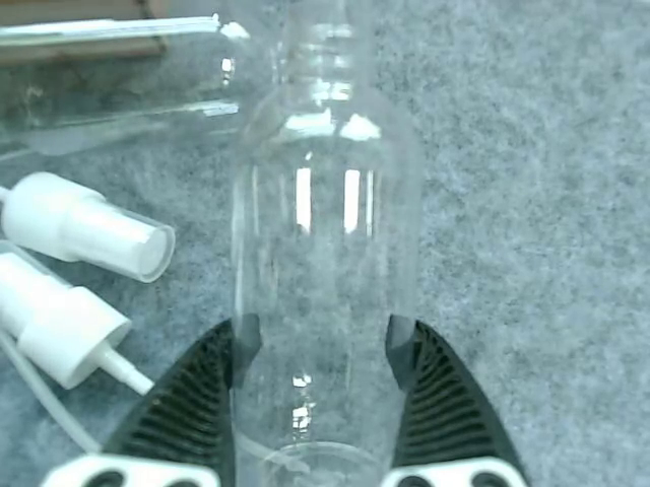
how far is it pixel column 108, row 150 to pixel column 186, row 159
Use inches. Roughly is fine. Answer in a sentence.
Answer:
distance from pixel column 108, row 150 to pixel column 186, row 159 is roughly 1 in
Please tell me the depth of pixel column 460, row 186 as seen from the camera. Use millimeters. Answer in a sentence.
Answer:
Pixel column 460, row 186 is at a depth of 154 mm.
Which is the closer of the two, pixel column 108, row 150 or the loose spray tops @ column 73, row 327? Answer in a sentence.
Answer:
For pixel column 108, row 150 versus the loose spray tops @ column 73, row 327, closer to the camera is the loose spray tops @ column 73, row 327.
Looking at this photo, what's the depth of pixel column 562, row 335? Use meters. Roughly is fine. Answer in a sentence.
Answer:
The distance from the camera to pixel column 562, row 335 is 0.14 m.
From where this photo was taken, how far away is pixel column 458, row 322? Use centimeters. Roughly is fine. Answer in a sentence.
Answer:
The distance from the camera to pixel column 458, row 322 is 14 cm.
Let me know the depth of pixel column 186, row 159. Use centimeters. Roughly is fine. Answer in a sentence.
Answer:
Looking through the camera, pixel column 186, row 159 is about 15 cm away.
